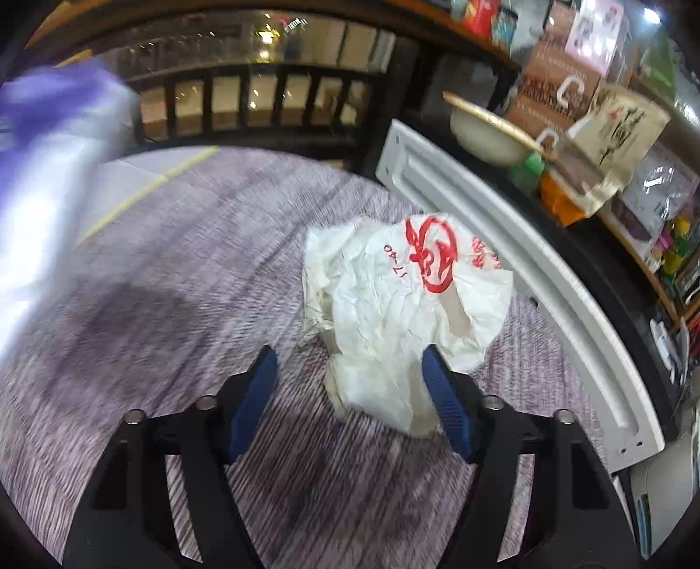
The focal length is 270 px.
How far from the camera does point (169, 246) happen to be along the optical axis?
16.7 centimetres

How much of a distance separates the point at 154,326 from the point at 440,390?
0.16m

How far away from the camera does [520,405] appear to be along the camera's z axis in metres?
0.14

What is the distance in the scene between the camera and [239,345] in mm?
136

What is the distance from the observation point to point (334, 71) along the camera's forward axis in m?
0.83

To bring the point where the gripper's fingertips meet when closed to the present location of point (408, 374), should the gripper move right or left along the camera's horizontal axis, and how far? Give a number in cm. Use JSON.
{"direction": "right", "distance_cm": 2.6}

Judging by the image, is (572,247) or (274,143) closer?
(572,247)

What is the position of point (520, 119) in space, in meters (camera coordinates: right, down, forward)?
(0.404, -0.390, 0.457)

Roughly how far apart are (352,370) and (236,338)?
0.222 feet

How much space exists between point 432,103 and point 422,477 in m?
1.11

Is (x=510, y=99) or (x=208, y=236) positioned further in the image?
(x=510, y=99)

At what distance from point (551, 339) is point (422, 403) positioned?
165mm

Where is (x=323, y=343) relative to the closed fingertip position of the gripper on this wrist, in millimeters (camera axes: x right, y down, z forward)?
(-17, -3, 20)

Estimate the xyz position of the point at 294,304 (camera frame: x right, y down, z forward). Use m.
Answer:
(-0.035, 0.013, 0.162)

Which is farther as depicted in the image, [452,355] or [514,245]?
[514,245]

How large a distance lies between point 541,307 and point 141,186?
520mm

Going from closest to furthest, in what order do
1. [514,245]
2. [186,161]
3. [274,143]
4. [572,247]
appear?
1. [186,161]
2. [572,247]
3. [514,245]
4. [274,143]

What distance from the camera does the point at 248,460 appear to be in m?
0.10

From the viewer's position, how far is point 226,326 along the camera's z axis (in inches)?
5.55

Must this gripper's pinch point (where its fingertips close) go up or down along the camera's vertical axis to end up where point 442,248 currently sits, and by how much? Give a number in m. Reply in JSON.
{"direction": "up", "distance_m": 0.056}

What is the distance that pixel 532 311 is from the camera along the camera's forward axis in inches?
8.18

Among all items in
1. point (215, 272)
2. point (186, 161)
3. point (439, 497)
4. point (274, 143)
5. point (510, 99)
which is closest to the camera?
point (439, 497)

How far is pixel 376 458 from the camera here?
11.3cm

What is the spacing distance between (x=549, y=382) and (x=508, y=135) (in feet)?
1.13

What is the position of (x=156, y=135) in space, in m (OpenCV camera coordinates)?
(-0.743, -0.562, 0.707)

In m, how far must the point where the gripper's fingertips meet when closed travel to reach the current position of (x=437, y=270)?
0.06

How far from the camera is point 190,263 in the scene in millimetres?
162
